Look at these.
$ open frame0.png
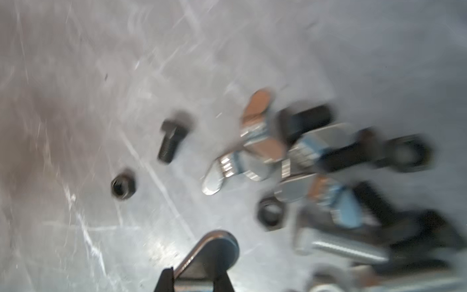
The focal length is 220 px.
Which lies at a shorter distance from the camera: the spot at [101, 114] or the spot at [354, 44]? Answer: the spot at [354, 44]
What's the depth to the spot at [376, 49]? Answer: approx. 17.4cm
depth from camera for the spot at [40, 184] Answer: approx. 23.1cm
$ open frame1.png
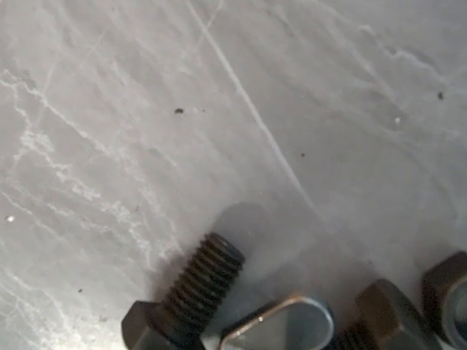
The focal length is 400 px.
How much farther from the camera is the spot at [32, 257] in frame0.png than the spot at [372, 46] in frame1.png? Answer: 12.0cm
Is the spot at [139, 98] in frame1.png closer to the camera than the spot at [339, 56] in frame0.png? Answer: yes
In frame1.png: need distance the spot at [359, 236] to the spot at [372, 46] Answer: approx. 4.8cm
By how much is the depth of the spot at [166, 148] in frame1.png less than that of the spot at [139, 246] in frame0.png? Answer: 8.4cm
